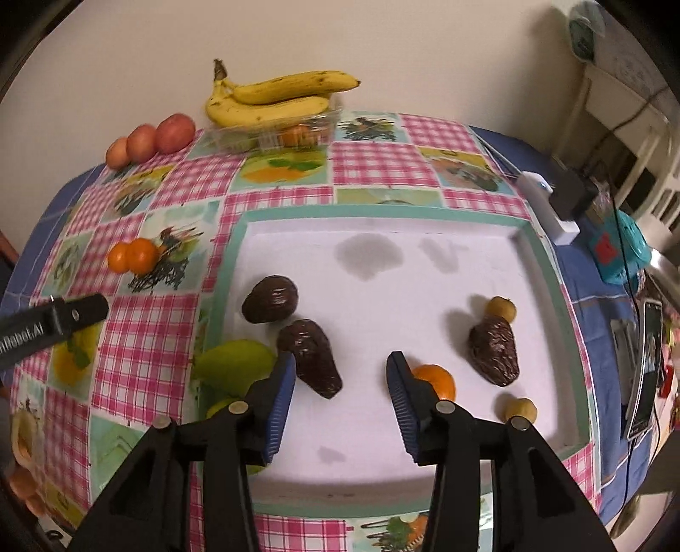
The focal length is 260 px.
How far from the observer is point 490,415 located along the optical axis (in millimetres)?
155

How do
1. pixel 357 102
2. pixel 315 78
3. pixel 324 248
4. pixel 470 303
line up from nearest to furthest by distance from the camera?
pixel 470 303 → pixel 324 248 → pixel 315 78 → pixel 357 102

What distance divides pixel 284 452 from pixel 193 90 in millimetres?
567

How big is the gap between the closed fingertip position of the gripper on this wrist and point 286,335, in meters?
0.048

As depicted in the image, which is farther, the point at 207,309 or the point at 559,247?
the point at 559,247

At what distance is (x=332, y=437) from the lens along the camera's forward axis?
15.3cm

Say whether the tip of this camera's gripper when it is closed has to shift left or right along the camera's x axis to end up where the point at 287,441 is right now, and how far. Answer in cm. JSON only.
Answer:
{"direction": "left", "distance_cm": 3.6}

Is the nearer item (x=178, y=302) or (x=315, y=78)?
(x=178, y=302)

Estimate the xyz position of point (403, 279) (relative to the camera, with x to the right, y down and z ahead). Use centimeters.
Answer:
(5.4, -1.1, 21.1)

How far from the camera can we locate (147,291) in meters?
0.211

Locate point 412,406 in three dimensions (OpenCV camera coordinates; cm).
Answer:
(2.5, 3.9, 7.9)

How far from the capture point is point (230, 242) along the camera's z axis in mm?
199

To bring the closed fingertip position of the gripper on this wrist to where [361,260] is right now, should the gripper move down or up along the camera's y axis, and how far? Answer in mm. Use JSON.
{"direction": "up", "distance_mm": 63}

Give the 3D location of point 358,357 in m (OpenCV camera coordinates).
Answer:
(0.014, 0.047, 0.180)

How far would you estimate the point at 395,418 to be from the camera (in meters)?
0.159

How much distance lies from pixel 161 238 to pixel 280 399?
0.853 feet

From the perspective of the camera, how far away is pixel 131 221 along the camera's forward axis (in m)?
0.259

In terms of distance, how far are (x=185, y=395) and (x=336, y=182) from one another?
25.3cm

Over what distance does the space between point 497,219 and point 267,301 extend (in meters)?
0.227

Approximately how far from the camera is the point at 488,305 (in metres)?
0.186

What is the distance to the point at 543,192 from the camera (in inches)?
9.91

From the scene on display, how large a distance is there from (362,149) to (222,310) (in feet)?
0.896

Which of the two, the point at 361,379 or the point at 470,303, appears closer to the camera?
the point at 361,379

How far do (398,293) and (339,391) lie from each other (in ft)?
0.301

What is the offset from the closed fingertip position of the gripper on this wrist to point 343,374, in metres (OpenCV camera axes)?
(0.002, 0.021, 0.045)

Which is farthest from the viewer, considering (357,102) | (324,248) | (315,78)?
(357,102)

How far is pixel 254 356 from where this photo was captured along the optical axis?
0.150 m
